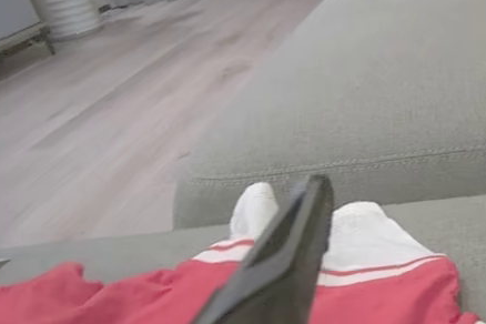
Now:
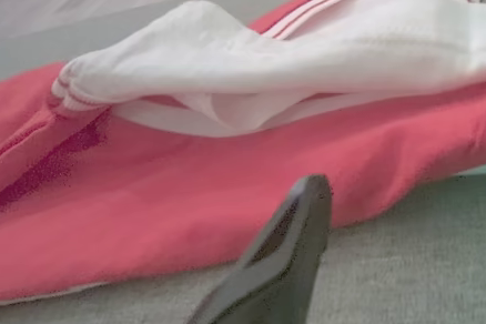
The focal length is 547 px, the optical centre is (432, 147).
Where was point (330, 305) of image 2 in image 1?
out of view
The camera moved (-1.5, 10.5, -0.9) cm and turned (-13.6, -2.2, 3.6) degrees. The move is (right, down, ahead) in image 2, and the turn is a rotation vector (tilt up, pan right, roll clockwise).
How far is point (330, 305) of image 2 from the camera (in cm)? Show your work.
Same point in image 1: out of view, so can't triangulate
Depth ≈ 14.9 cm
